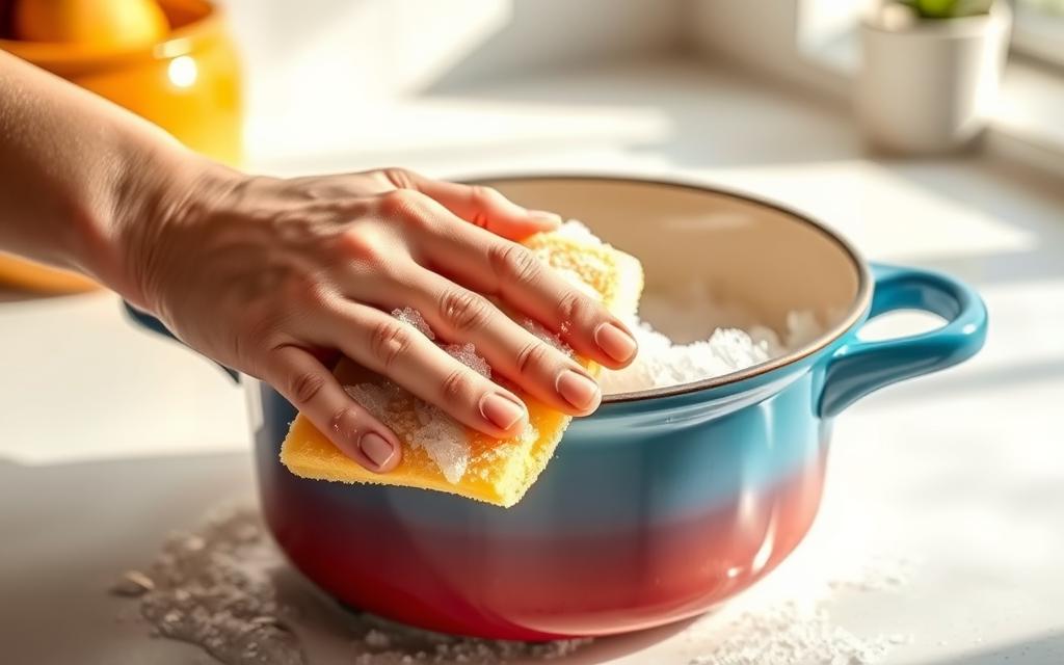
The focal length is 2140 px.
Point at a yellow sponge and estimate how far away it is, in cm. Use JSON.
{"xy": [456, 442], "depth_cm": 66.9}
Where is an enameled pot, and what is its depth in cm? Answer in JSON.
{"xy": [639, 451], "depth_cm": 69.8}
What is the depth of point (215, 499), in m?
0.862
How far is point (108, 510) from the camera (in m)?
0.858
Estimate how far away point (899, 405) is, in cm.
93.8
